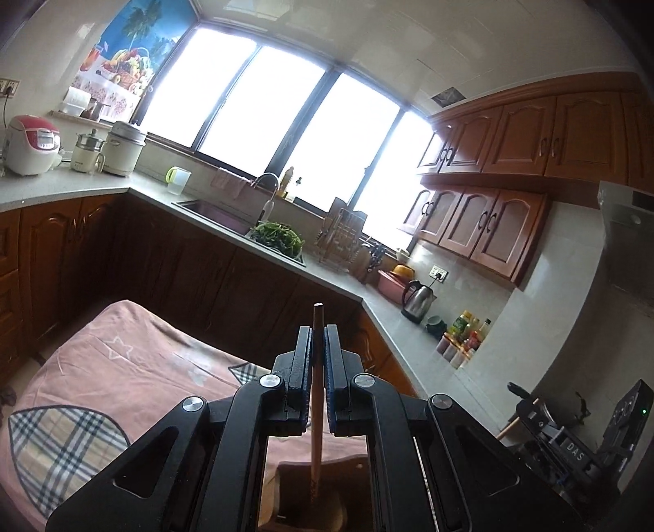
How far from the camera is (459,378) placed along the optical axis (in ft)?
2.833

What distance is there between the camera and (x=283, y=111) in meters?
1.712

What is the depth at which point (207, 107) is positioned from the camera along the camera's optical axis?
160.2 cm

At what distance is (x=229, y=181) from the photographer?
160.8 cm

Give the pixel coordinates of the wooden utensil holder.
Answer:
(286, 495)

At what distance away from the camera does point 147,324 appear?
43.2cm

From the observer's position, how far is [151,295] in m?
1.214

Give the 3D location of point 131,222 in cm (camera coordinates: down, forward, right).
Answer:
(-24.6, 108.5, -98.6)

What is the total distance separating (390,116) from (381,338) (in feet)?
5.930

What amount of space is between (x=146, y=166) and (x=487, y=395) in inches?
96.13

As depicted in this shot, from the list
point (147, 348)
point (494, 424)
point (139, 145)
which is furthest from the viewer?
point (139, 145)

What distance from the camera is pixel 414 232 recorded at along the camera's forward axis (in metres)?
1.663

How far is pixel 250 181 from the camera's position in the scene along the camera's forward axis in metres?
1.648

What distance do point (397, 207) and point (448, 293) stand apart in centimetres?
88.2

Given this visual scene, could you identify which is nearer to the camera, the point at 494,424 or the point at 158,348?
the point at 158,348

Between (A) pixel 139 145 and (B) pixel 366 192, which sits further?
(B) pixel 366 192

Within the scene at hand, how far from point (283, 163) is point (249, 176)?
273 millimetres

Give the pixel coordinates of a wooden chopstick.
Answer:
(315, 409)

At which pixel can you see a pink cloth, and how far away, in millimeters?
(122, 368), 303 millimeters

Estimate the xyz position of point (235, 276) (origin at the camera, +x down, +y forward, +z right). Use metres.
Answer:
(0.042, 1.251, -0.405)
